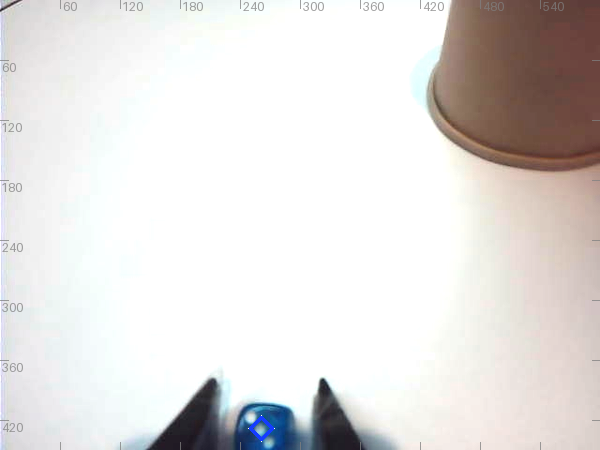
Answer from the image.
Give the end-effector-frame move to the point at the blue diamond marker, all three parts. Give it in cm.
Getting the fingertips onto the point at the blue diamond marker requires moving 0.1 cm left, 0.8 cm down and 0.2 cm back.
